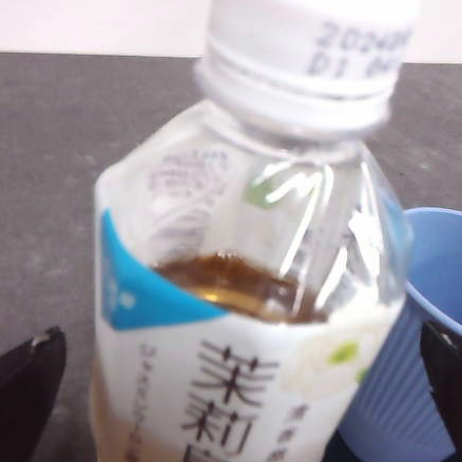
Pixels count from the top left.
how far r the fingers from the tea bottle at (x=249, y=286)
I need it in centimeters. roughly 3.9 centimeters
